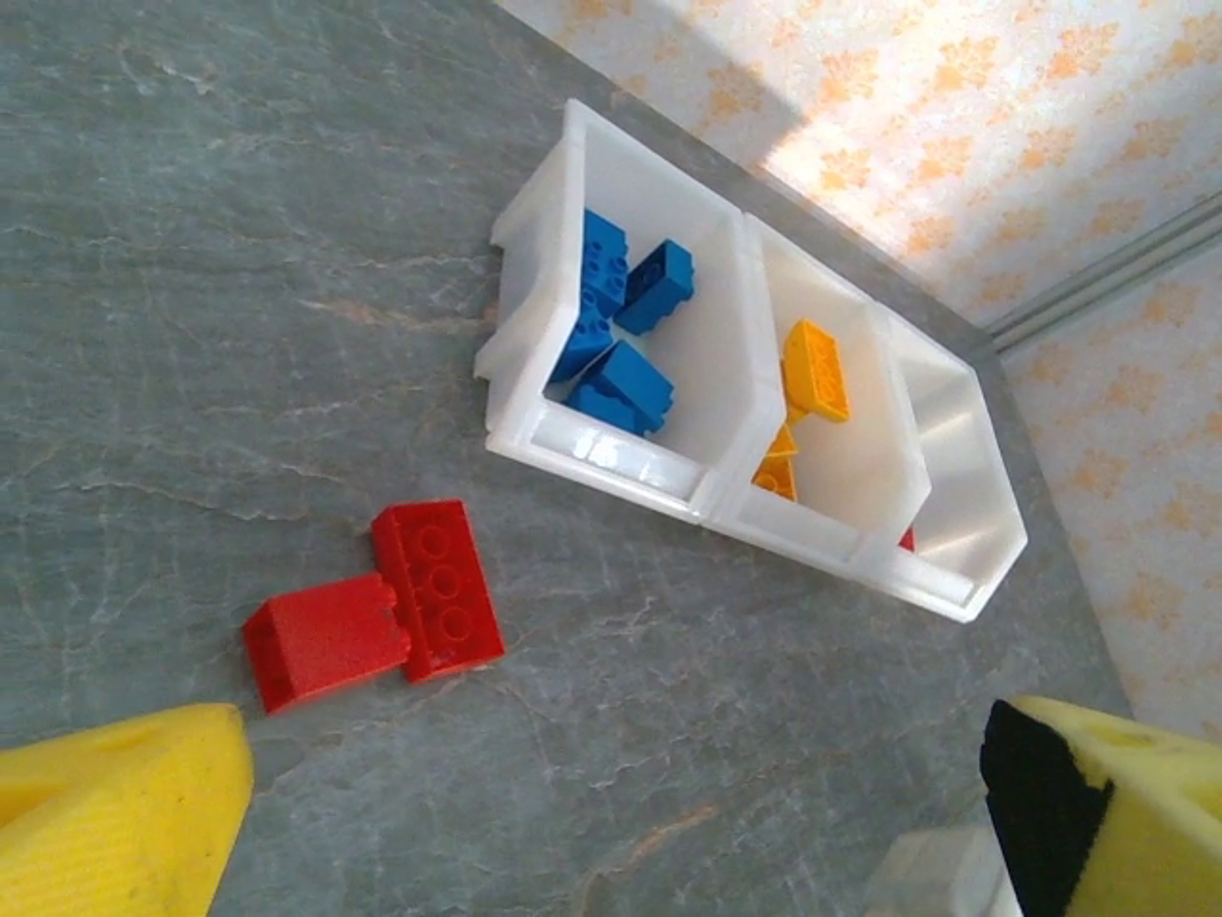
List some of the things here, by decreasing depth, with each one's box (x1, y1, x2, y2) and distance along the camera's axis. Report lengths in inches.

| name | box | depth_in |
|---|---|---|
| white plastic bin | [859, 313, 1027, 621] | 19.8 |
| yellow toy brick | [783, 319, 850, 424] | 17.4 |
| white plastic bin | [708, 216, 930, 575] | 17.4 |
| yellow toy brick | [752, 457, 796, 501] | 16.8 |
| yellow toy brick | [766, 424, 798, 458] | 16.7 |
| white plastic object | [475, 101, 1025, 621] | 16.4 |
| blue toy brick | [615, 239, 695, 334] | 16.3 |
| white plastic bin | [475, 101, 785, 520] | 15.4 |
| blue toy brick | [580, 210, 628, 317] | 15.4 |
| blue toy brick | [580, 342, 674, 432] | 14.7 |
| blue toy brick | [550, 287, 613, 382] | 14.2 |
| blue toy brick | [565, 384, 645, 436] | 13.8 |
| red toy brick | [372, 501, 504, 682] | 11.3 |
| red toy brick | [242, 573, 411, 714] | 9.1 |

